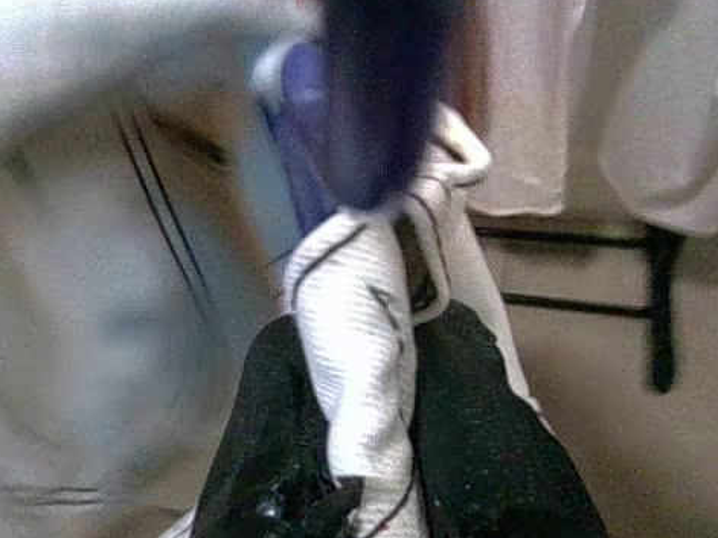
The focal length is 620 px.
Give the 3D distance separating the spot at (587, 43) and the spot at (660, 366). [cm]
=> 51.7 cm
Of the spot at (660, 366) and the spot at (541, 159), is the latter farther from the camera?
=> No
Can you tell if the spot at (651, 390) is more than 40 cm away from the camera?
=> Yes
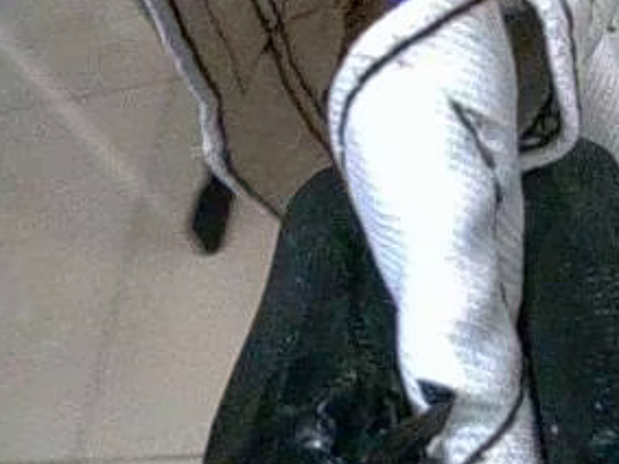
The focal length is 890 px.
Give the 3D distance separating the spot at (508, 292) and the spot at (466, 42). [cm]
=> 1.8 cm
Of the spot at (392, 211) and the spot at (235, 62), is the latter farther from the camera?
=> Yes
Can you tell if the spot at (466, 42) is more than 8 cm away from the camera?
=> No
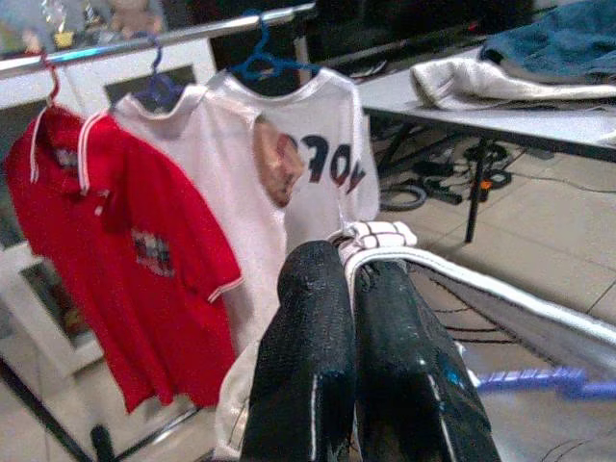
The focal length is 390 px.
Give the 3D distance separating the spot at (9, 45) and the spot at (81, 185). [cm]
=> 80.9 cm
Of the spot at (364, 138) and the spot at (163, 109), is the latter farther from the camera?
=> No
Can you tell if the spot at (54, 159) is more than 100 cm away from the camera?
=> No
